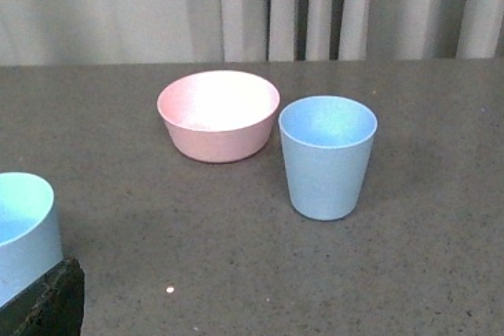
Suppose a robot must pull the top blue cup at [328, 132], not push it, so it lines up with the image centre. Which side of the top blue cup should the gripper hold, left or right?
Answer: Left
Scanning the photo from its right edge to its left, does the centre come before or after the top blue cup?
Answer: After
